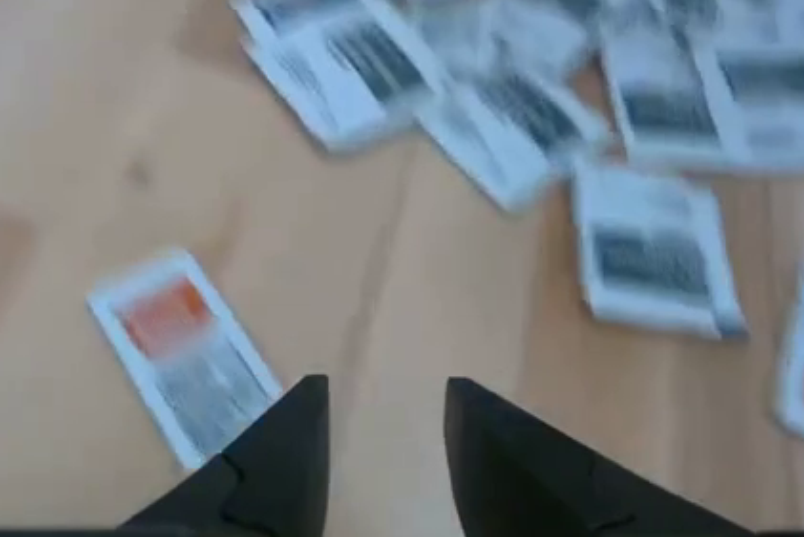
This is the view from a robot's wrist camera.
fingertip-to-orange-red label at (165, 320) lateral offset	left: 5.5 cm
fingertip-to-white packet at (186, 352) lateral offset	left: 4.8 cm
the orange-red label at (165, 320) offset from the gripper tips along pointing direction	5.7 cm
